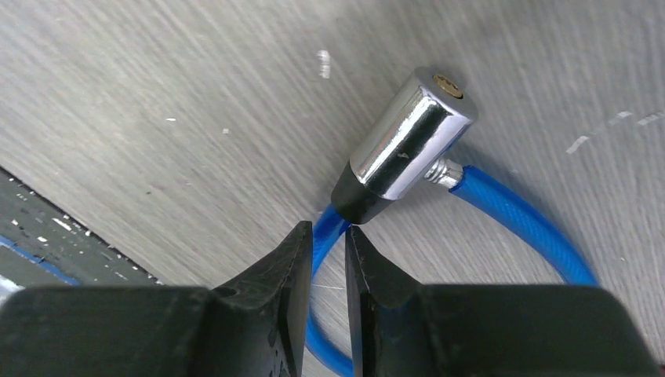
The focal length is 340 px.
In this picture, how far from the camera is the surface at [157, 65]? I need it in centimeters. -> 12.7 centimeters.
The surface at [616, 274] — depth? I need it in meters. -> 0.161 meters.
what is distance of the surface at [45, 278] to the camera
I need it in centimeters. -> 23.7 centimeters.
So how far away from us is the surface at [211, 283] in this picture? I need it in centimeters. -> 21.7 centimeters.
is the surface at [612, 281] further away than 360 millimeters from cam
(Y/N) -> N.
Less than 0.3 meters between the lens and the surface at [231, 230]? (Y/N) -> Y.
